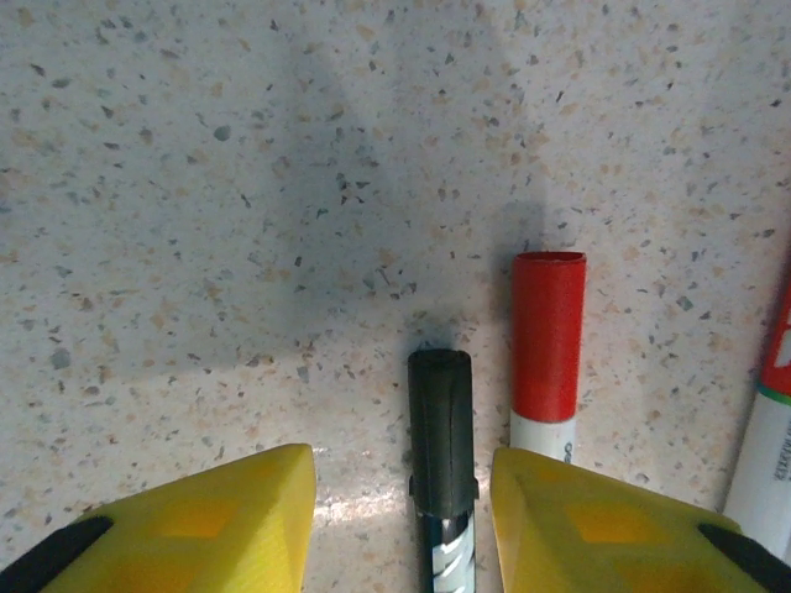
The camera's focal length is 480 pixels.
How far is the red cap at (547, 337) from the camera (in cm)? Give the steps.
Physical size ≈ 1.5 cm
Edges: (512, 337), (581, 337)
Size in the image = 581 − 512 = 69 px
Depth = focal length × physical size ÷ size in the image = 480 × 1.5 ÷ 69 = 10.4 cm
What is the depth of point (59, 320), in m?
0.106
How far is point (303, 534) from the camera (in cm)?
8.6
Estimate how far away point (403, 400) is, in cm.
12.2
